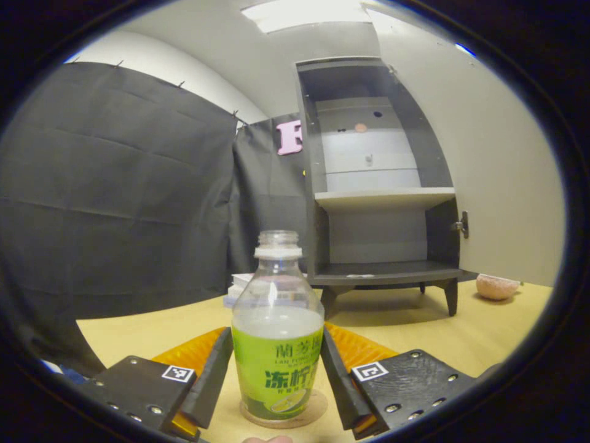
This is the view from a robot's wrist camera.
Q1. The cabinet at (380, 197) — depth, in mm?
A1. 463 mm

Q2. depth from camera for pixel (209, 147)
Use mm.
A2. 1216 mm

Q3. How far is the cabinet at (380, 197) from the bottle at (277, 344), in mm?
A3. 459 mm

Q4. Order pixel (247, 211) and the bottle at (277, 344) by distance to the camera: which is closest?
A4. The bottle at (277, 344)

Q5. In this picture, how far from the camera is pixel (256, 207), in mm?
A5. 1259 mm

